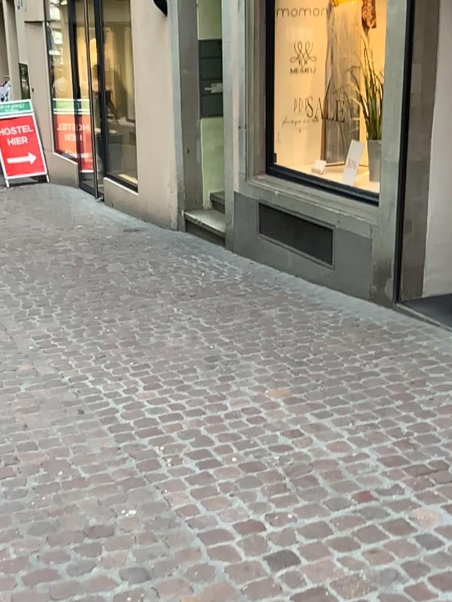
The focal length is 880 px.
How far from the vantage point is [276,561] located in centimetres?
268

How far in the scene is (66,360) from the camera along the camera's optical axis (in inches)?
182

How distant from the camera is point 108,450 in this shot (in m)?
3.54

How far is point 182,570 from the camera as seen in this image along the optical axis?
2647 millimetres

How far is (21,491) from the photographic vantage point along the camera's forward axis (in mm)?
3179

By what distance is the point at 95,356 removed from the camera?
4.68 meters

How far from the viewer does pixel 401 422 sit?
367cm

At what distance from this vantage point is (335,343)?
4.70 m

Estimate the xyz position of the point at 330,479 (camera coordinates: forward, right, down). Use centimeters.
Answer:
(320, 38, 65)

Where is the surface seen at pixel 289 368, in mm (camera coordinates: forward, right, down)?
(4385, 316, 336)

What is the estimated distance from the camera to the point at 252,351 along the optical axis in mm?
4646
